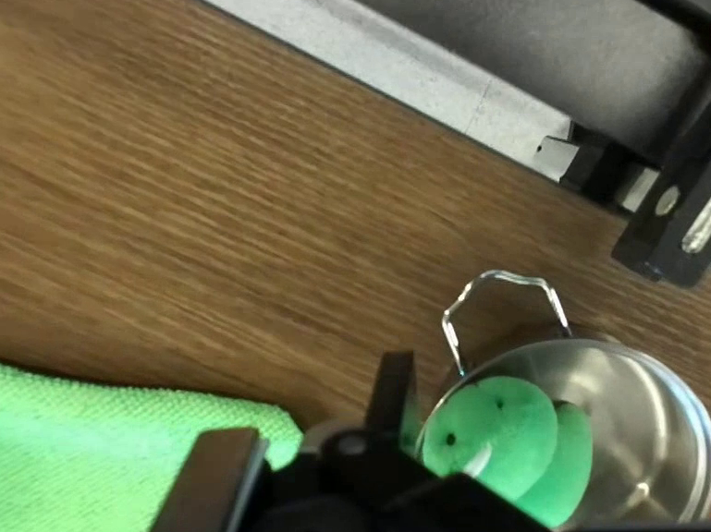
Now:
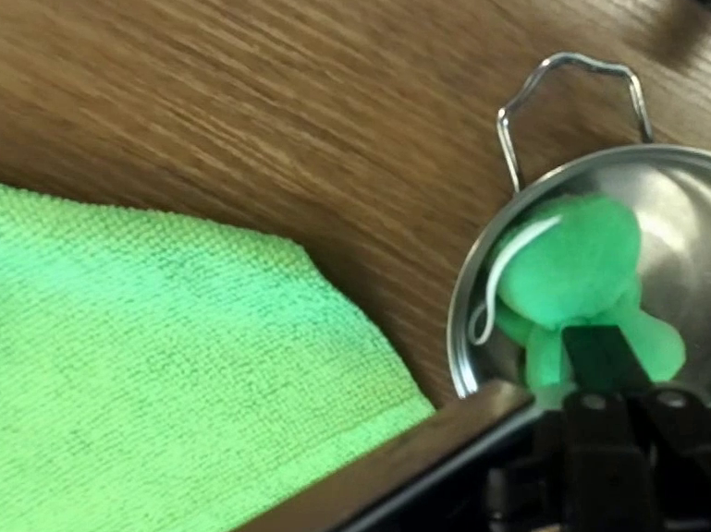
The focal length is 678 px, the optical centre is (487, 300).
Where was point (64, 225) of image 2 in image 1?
[90, 408]
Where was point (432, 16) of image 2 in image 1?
[389, 227]
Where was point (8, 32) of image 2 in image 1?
[44, 253]
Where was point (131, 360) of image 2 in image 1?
[144, 505]
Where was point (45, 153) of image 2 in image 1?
[73, 343]
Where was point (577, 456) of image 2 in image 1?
on the gripper
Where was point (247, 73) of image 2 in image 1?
[239, 276]
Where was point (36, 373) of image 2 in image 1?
[63, 519]
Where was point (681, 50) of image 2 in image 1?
[594, 245]
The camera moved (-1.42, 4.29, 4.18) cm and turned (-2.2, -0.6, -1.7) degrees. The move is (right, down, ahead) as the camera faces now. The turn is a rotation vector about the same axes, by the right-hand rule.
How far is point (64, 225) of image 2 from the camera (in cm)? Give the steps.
In image 1: (90, 408)
Lens distortion: small
Corrected for the turn = (90, 408) rotated by (2.2, 0.6, 1.7) degrees = (99, 369)
Disparity in y = 369 - 225 = 144 px
Pixels from centre = 369 - 300 = 69 px
Depth = (focal length × move down - pixels from centre × move ahead) / disparity = (678 × 4.29 - 69 × 4.18) / 144 = (2908.62 - 288.42) / 144 = 2620.2 / 144 = 18.2 cm
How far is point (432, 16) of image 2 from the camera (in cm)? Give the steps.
In image 1: (389, 227)
Lens distortion: small
Corrected for the turn = (389, 227) rotated by (2.2, 0.6, 1.7) degrees = (398, 198)
Disparity in y = 198 - 16 = 182 px
Pixels from centre = 198 - 300 = -102 px
Depth = (focal length × move down - pixels from centre × move ahead) / disparity = (678 × 4.29 - (-102) × 4.18) / 182 = (2908.62 - (-426.36)) / 182 = 3334.98 / 182 = 18.3 cm
